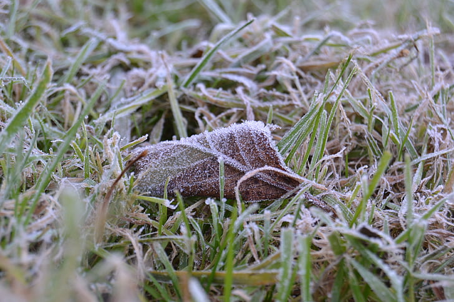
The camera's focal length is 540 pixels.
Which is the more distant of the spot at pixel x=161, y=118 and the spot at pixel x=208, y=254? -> The farther one is the spot at pixel x=161, y=118.
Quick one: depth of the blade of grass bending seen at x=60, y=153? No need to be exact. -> I'd estimate 0.16 m.
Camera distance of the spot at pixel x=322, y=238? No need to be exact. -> 0.16 m or so.
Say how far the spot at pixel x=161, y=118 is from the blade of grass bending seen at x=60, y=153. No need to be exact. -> It comes to 0.07 m.
